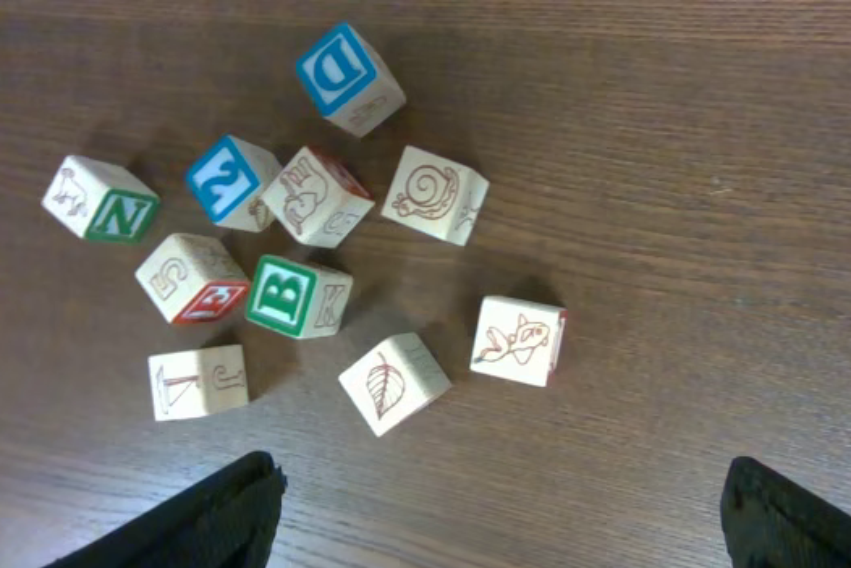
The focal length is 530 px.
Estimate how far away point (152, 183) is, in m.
0.279
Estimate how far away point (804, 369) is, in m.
0.208
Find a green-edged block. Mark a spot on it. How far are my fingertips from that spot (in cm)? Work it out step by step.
Where the fingertips would meet: at (497, 482), depth ≈ 9.5 cm
Green-edged block: at (285, 280), depth ≈ 22.5 cm
Forward = object depth - fingertip depth = 22.5 - 9.5 = 13.0 cm
Right of the fingertips ≈ -9.1 cm
Down from the fingertips ≈ -3.9 cm
Straight-line distance = sqrt(forward^2 + right^2 + down^2) = sqrt(13.0^2 + (-9.1)^2 + (-3.9)^2) = 16.3 cm
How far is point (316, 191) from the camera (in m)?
0.222
